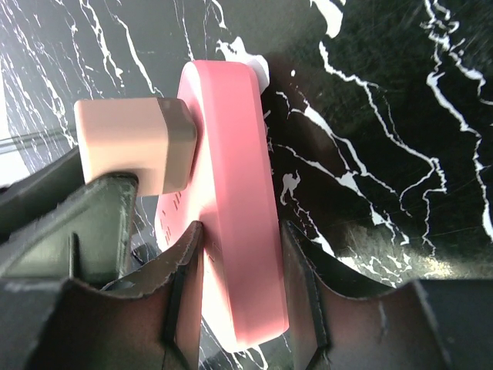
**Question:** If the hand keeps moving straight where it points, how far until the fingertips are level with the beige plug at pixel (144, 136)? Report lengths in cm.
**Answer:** 1.0 cm

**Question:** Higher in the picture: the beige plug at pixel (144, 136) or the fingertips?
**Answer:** The beige plug at pixel (144, 136)

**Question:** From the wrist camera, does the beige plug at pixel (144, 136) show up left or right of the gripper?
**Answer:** Left

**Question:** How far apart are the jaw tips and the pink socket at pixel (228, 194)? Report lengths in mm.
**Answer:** 29 mm

